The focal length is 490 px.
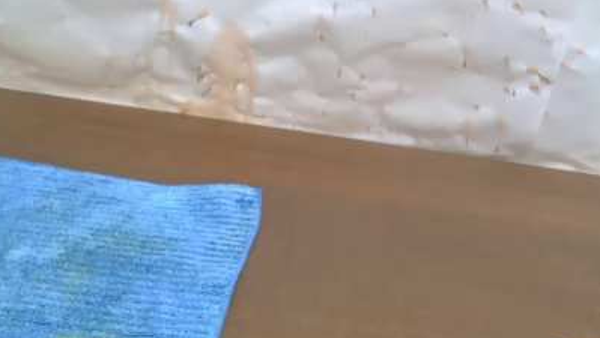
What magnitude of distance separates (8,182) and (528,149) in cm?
56.6

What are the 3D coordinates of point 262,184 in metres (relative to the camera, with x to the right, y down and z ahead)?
(-0.036, 0.015, 0.478)

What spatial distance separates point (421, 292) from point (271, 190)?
0.175 metres

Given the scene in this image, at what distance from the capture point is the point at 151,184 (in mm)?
447

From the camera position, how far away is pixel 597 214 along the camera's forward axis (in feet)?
1.682

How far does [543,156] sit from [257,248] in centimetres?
41.0

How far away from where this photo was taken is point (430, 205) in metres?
0.484

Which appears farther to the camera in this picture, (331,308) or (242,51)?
(242,51)

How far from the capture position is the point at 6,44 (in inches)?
23.14

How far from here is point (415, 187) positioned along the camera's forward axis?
0.513m

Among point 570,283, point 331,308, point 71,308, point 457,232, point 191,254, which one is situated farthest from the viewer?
point 457,232

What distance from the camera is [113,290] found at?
327 millimetres

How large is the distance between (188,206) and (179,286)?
0.099 m

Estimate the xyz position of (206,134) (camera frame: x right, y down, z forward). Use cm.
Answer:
(-10.5, -3.9, 55.8)

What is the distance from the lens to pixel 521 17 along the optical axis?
0.544 meters

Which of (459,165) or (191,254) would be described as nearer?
(191,254)

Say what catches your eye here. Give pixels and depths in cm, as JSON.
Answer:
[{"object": "cloth", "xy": [23, 283], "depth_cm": 32.3}]

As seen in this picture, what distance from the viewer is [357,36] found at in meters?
0.563
